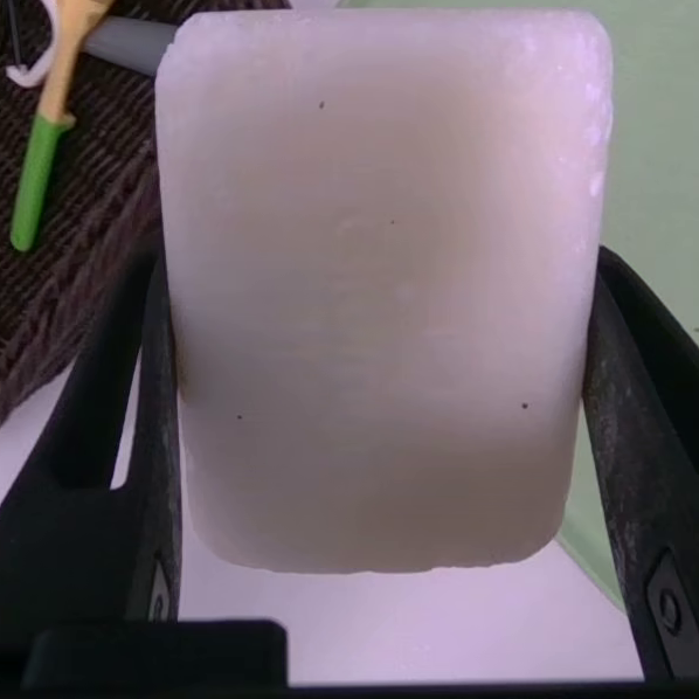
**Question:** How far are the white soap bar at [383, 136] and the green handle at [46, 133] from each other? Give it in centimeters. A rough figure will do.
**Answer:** 28

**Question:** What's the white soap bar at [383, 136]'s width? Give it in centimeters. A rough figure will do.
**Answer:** 6

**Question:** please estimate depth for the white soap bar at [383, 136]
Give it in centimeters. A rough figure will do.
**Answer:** 10

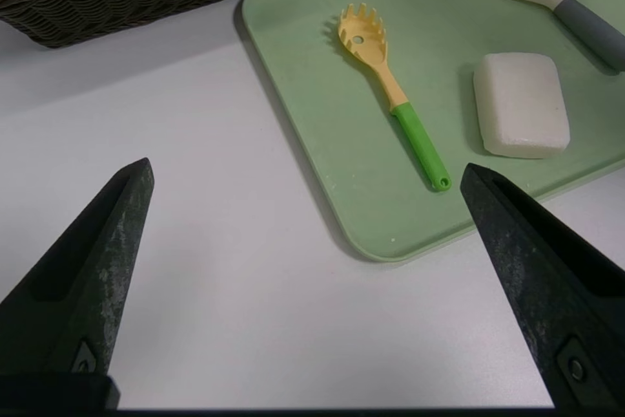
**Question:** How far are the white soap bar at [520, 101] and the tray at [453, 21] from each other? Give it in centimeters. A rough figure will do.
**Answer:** 10

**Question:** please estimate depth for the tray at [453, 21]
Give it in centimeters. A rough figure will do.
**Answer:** 38

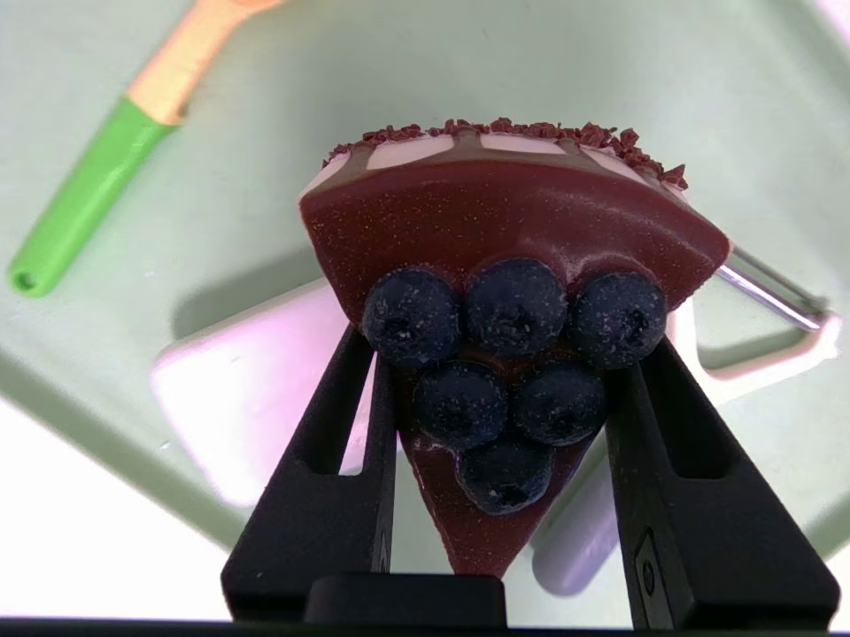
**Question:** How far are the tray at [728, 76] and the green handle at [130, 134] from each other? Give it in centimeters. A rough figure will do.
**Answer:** 18

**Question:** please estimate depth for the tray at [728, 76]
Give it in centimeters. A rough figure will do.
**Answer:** 18

